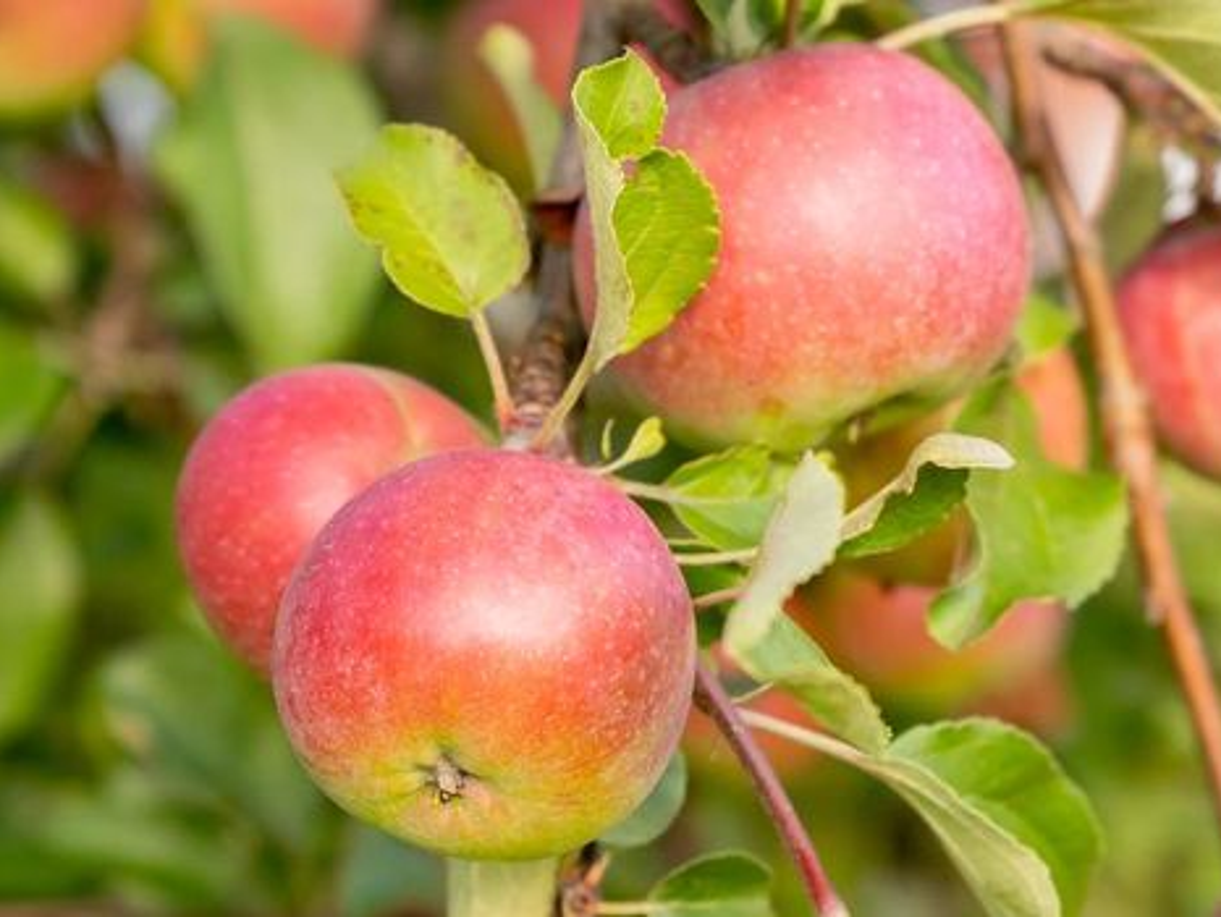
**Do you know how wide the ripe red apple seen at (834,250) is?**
0.066 meters

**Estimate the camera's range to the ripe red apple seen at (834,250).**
0.642 meters

